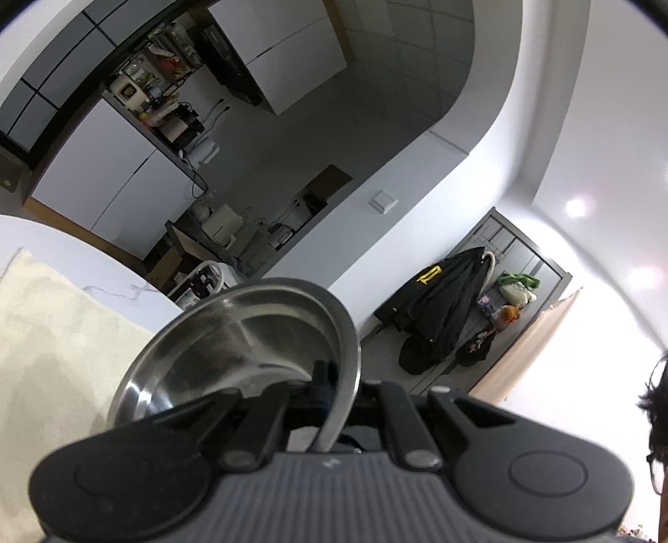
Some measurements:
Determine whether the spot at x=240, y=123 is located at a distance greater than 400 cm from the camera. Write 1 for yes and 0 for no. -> 0
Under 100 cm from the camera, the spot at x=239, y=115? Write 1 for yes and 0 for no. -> 0
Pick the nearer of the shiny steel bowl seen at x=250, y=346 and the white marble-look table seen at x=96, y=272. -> The closer one is the shiny steel bowl.
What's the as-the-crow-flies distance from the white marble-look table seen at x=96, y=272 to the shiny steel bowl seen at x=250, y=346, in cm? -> Just about 29 cm.
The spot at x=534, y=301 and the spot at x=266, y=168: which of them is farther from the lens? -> The spot at x=266, y=168, I'd say.
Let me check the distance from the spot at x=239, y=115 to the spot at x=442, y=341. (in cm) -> Approximately 220 cm.
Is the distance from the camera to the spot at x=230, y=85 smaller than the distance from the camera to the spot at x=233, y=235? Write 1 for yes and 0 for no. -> 1
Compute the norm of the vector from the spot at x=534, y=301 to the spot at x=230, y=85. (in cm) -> It's about 254 cm.
